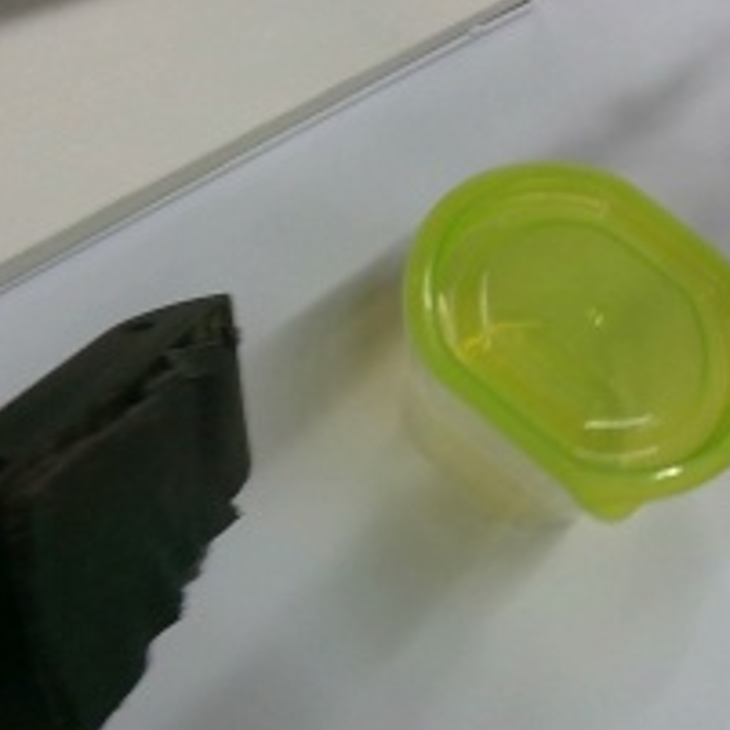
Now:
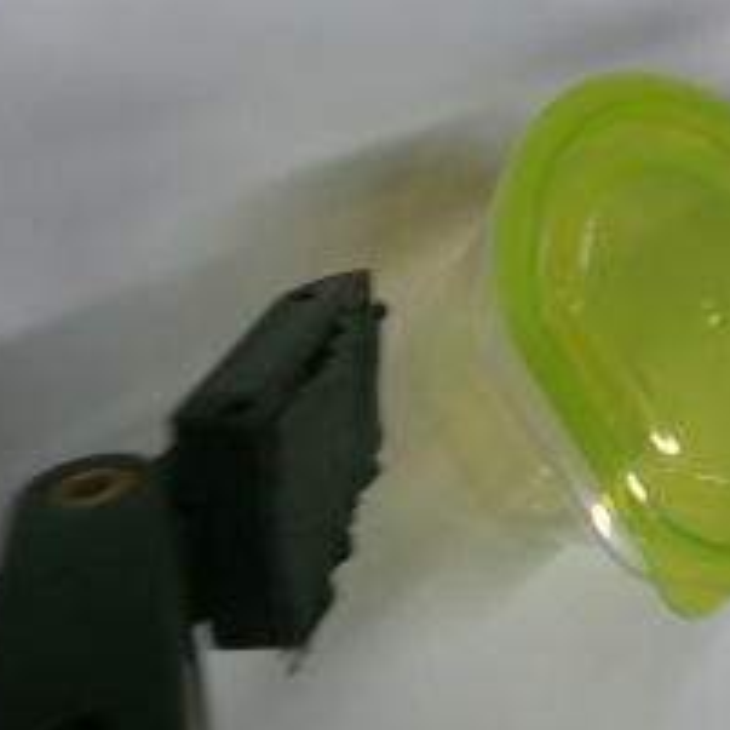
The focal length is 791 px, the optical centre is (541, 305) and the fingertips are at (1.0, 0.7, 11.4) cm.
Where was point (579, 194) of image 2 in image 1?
[468, 266]
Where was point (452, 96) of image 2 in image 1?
[392, 227]
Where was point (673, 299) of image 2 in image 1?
[560, 311]
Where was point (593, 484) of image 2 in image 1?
[531, 463]
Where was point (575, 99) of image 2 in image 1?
[452, 198]
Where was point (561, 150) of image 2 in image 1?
[443, 243]
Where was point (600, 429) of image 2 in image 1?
[523, 423]
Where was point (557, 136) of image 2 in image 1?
[437, 234]
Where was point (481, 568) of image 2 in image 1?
[506, 558]
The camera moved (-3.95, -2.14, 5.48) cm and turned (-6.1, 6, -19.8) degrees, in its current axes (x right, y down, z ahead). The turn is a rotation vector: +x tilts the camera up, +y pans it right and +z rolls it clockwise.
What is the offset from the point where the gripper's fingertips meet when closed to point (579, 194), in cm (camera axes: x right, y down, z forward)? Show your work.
Match in image 1: (468, 266)
Lens distortion: small
Corrected for the turn = (468, 266) rotated by (6.1, -6, 19.8) degrees = (416, 144)
Parallax in x = 416 - 579 = -163 px
Pixels from centre = 416 - 541 = -125 px
Depth = (focal length · move right - pixels from centre · move ahead) / parallax = (791 · (-3.95) - (-125) · 5.48) / (-163) = (-3124.45 - (-685)) / (-163) = -2439.45 / (-163) = 15.0 cm
Right of the camera = (x - centre x) · depth / focal length = (579 - 541) · 15.0 / 791 = 0.7 cm
Down from the camera = (y - centre y) · depth / focal length = (194 - 305) · 15.0 / 791 = -2.1 cm
Offset = (right, down, depth) - fingertips = (0.7, -2.1, 15.0) - (1.0, 0.7, 11.4) = (-0.3, -2.8, 3.6) cm
Between the fingers? no
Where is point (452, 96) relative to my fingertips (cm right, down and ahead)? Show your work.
Match in image 1: (392, 227)
Lens distortion: small
Corrected for the turn = (392, 227) rotated by (6.1, -6, 19.8) degrees = (354, 77)
Parallax in x = 354 - 452 = -98 px
Pixels from centre = 354 - 541 = -187 px
Depth = (focal length · move right - pixels from centre · move ahead) / parallax = (791 · (-3.95) - (-187) · 5.48) / (-98) = (-3124.45 - (-1024.76)) / (-98) = -2099.69 / (-98) = 21.4 cm
Right of the camera = (x - centre x) · depth / focal length = (452 - 541) · 21.4 / 791 = -2.4 cm
Down from the camera = (y - centre y) · depth / focal length = (96 - 305) · 21.4 / 791 = -5.7 cm
Offset = (right, down, depth) - fingertips = (-2.4, -5.7, 21.4) - (1.0, 0.7, 11.4) = (-3.4, -6.4, 10.0) cm
Between the fingers? no
